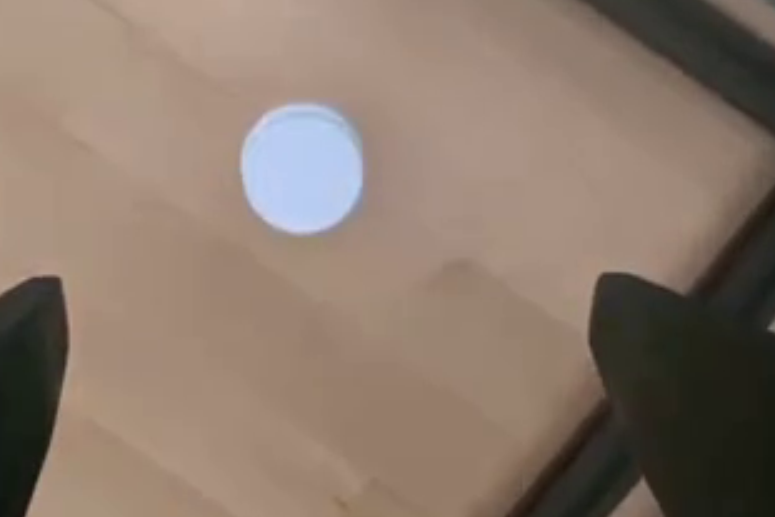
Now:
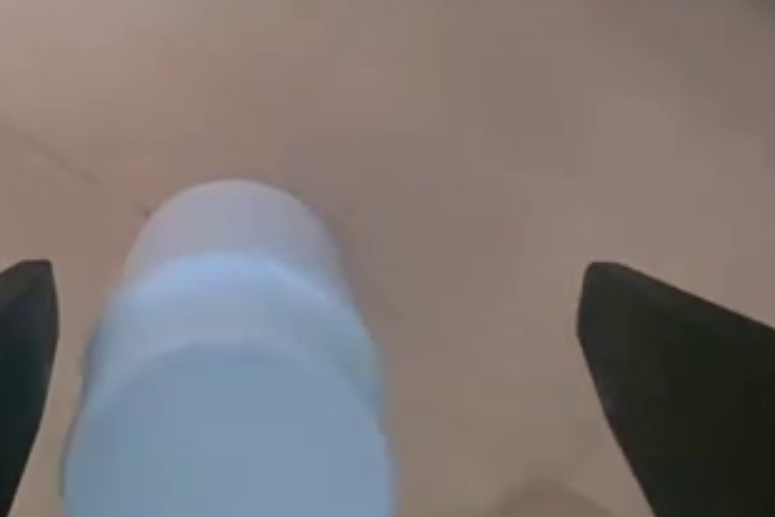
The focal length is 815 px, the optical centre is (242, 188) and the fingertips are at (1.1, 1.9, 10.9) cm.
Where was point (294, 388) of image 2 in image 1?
[329, 150]
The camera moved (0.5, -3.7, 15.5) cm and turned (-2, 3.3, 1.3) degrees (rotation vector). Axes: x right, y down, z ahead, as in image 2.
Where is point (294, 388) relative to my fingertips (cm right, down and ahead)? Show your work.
Match in image 1: (329, 150)
Lens distortion: small
With the camera's turn undone = (329, 150) rotated by (2, -3.3, -1.3) degrees = (281, 120)
Disparity in y = 120 − 388 = -268 px
Pixels from centre = 120 − 188 = -68 px
Depth = (focal length × move down − pixels from centre × move ahead) ÷ disparity = (815 × (-3.7) − (-68) × 15.5) ÷ (-268) = (-3015.5 − (-1054)) ÷ (-268) = -1961.5 ÷ (-268) = 7.3 cm
Right of the camera = (x − centre x) × depth ÷ focal length = (294 − 242) × 7.3 ÷ 815 = 0.5 cm
Down from the camera = (y − centre y) × depth ÷ focal length = (388 − 188) × 7.3 ÷ 815 = 1.8 cm
From the fingertips = (right, down, depth) − fingertips = (0.5, 1.8, 7.3) − (1.1, 1.9, 10.9) = (-0.6, -0.1, -3.6) cm
Between the fingers? maybe
